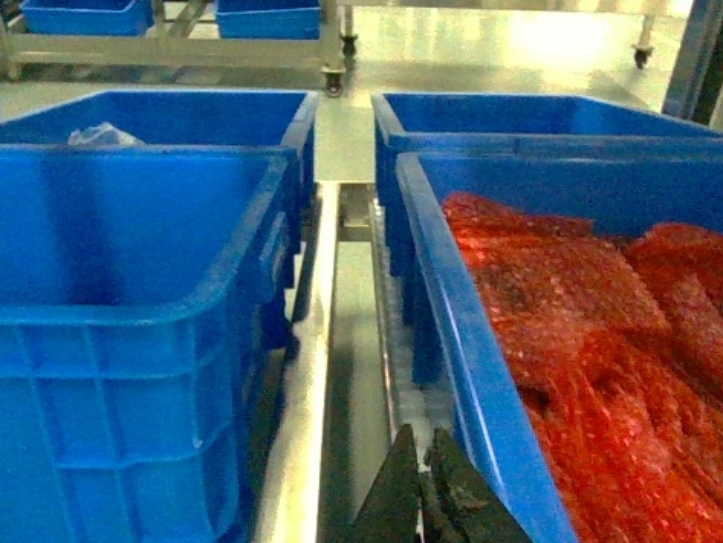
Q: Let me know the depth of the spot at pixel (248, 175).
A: Roughly 55.1 cm from the viewpoint.
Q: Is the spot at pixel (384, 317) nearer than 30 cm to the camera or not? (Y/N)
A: N
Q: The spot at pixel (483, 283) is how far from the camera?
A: 47.1 cm from the camera.
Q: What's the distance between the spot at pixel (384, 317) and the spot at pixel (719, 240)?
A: I'd say 30.5 cm.
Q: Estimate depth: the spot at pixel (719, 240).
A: 50.3 cm, roughly.
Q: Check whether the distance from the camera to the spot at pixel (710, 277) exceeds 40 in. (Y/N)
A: N
